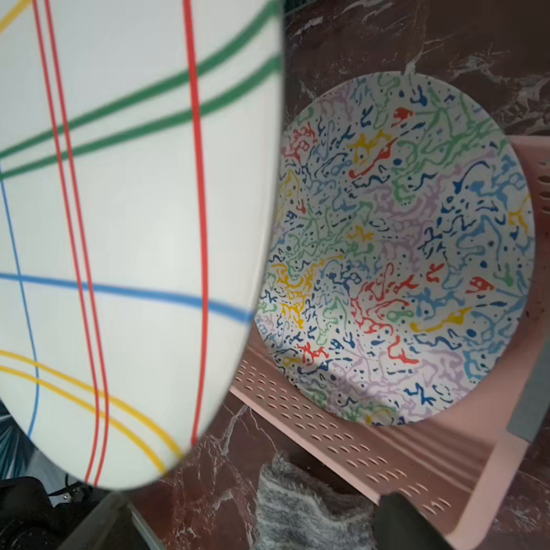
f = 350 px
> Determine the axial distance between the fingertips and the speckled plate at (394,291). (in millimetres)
183 millimetres
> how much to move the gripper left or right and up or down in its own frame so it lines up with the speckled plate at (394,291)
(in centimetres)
10.6 centimetres to the right and 2.1 centimetres down
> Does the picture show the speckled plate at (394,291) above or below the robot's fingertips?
above
